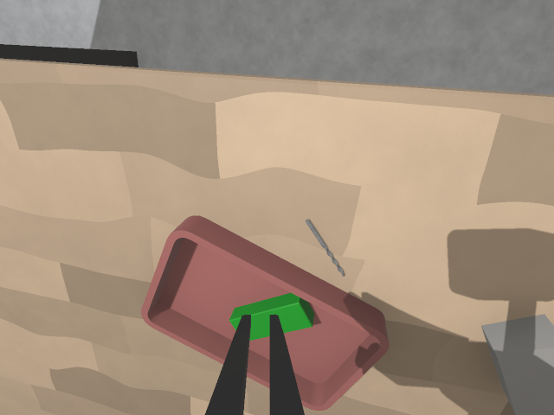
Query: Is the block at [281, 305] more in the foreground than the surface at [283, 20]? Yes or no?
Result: yes
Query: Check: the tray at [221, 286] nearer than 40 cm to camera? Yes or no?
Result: yes
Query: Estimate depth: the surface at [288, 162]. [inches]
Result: It's 9.0 in away.
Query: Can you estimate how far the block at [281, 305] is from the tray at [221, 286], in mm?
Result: 61 mm
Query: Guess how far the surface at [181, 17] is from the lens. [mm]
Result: It's roughly 1013 mm from the lens.
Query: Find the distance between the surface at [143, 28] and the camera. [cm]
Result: Around 105.0 cm.
